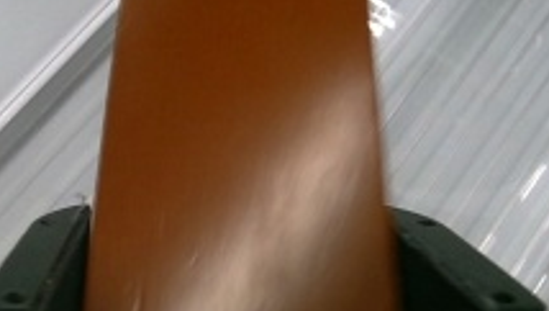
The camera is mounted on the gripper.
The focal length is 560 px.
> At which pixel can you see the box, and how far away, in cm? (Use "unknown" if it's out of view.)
[244, 165], 9 cm
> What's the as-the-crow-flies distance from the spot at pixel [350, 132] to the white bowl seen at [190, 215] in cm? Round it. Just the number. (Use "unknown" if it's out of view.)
unknown
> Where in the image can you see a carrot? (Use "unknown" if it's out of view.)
unknown
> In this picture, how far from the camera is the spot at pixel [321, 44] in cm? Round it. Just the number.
10
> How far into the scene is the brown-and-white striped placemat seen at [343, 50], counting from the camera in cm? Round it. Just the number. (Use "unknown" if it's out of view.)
unknown
